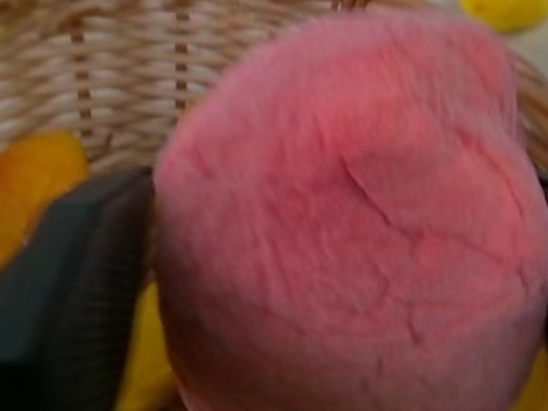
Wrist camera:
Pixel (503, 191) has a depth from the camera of 0.080 m.
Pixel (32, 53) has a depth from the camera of 0.209 m.
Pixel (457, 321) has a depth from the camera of 0.078 m.
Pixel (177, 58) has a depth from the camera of 0.227 m.
